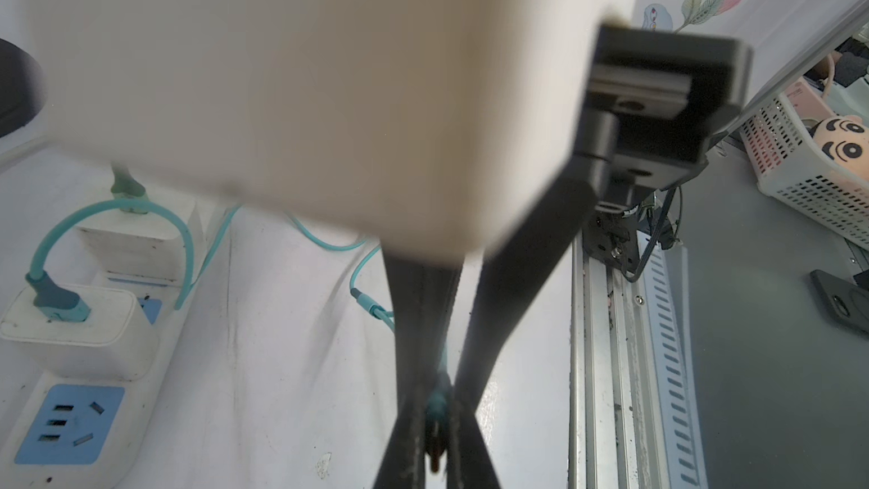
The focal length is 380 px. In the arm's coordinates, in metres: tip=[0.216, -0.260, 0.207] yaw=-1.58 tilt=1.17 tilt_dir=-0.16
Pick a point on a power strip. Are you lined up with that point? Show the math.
Power strip: pixel (70, 449)
Going straight down, the gripper lands at: (339, 478)
Offset right in the image ~ -0.138 m
Offset up in the image ~ 0.007 m
Image right, in the arm's axes = (cos(yaw), sin(yaw)) = (cos(-1.58), sin(-1.58)) = (-0.009, -1.000)
Image up, in the arm's axes = (-sin(yaw), cos(yaw)) = (1.000, -0.009)
Move = offset right * image right + offset up * image up = -0.138 * (-0.009, -1.000) + 0.007 * (1.000, -0.009) = (0.008, 0.138) m
New position = tip + move = (0.216, -0.260) + (0.008, 0.138) = (0.224, -0.122) m
Distance to move = sqrt(0.008**2 + 0.138**2) = 0.138 m
Lined up (within 0.02 m)? 0.138 >= 0.02, so no
